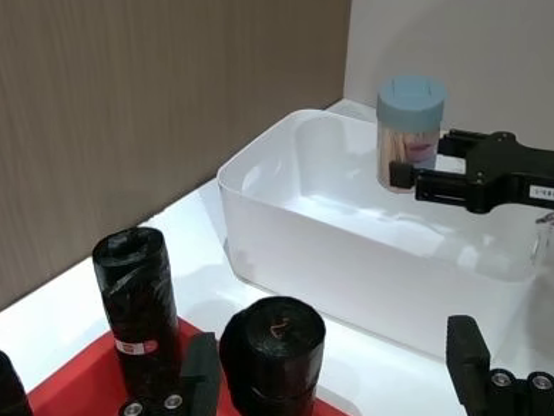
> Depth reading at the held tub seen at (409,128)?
approximately 39.9cm
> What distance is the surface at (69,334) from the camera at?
approximately 54.1cm
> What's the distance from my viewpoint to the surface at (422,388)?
approximately 48.3cm
